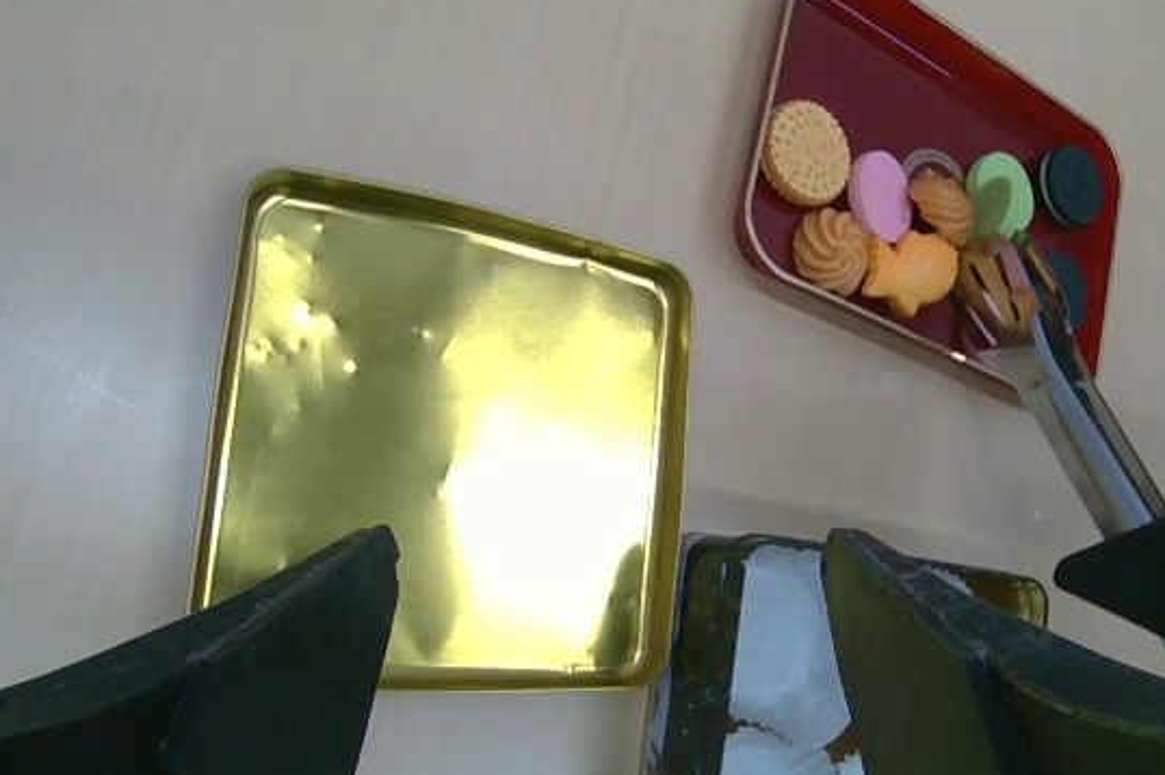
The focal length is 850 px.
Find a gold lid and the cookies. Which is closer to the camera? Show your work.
Gold lid: pixel (442, 464), depth ≈ 31.4 cm
Cookies: pixel (880, 193), depth ≈ 40.3 cm
Compare the depths: 31.4 < 40.3
Closer: gold lid
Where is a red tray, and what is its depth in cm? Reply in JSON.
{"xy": [813, 9], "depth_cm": 40.8}
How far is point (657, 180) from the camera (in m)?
0.365
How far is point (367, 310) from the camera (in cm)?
30.5
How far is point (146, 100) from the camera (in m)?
0.278
